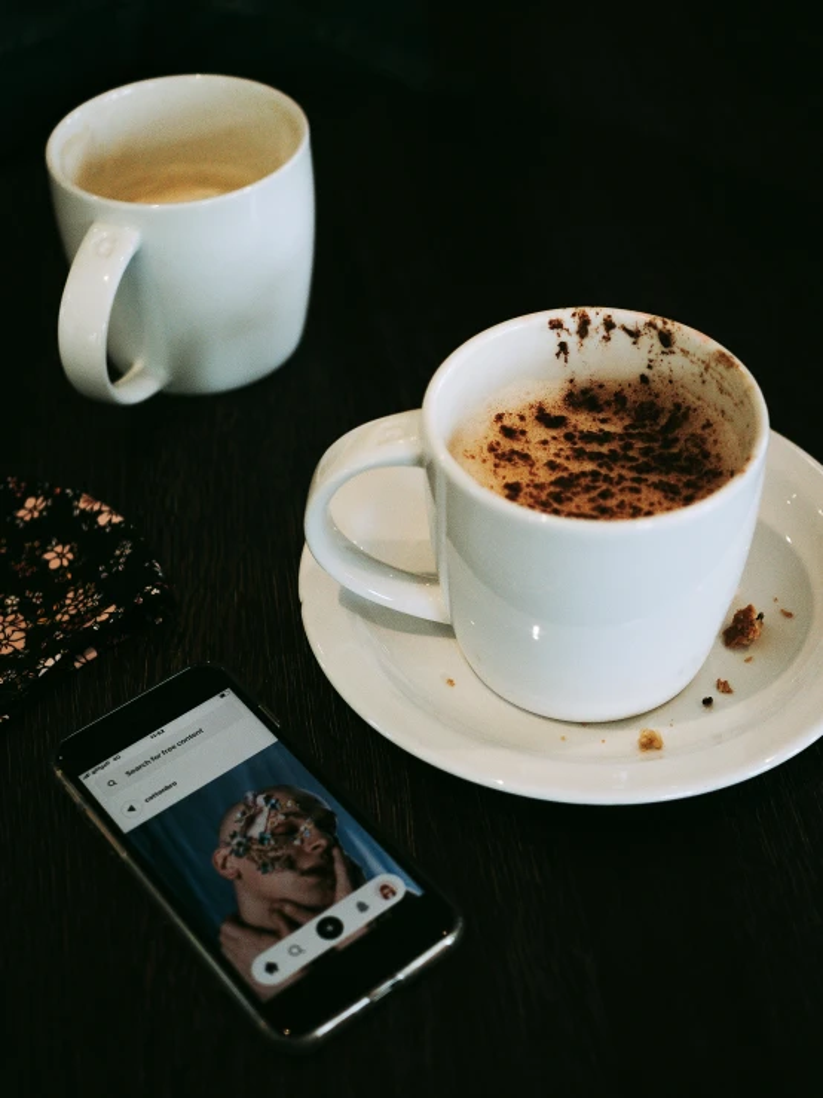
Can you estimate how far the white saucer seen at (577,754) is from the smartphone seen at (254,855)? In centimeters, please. 10.4 cm
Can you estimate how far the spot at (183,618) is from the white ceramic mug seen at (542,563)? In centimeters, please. 16.7 cm
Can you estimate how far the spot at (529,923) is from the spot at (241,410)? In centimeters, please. 28.6 cm
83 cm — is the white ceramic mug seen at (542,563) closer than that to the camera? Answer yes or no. yes
